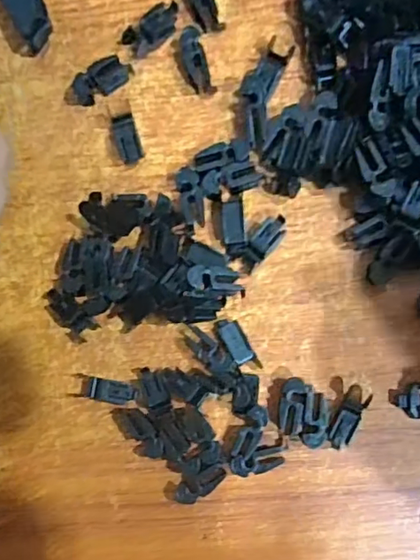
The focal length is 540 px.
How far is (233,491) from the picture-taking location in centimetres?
24.8

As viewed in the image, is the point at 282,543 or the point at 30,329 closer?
the point at 282,543

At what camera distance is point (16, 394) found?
0.267 meters

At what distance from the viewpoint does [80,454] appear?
258 mm

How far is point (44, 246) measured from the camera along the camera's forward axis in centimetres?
28.2

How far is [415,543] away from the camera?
0.774ft

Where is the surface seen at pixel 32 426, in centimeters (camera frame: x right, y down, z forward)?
(-9.1, 7.5, 26.3)

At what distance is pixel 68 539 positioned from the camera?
24.9 centimetres

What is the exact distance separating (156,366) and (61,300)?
0.057 metres

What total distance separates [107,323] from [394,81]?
0.548 feet

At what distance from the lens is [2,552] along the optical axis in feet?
0.827

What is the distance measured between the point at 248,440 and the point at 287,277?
81mm

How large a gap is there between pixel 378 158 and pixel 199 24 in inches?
4.40

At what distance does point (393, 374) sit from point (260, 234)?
3.62 inches

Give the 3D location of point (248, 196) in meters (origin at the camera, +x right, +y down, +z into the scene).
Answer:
(0.019, -0.037, 0.277)

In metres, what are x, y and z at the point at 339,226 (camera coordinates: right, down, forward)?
(0.062, -0.023, 0.270)

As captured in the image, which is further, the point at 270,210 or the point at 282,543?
the point at 270,210

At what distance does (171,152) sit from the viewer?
0.937ft

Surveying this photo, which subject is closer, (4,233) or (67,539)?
(67,539)

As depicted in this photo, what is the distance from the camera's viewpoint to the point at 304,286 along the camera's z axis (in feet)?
0.871

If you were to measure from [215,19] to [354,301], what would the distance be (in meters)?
0.151
